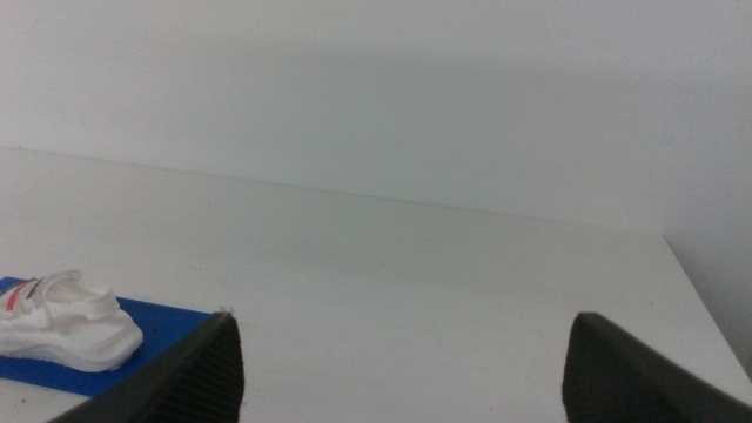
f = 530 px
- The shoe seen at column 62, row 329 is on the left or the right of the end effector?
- Left
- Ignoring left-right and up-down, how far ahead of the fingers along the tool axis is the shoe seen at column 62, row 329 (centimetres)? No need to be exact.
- Around 21 cm
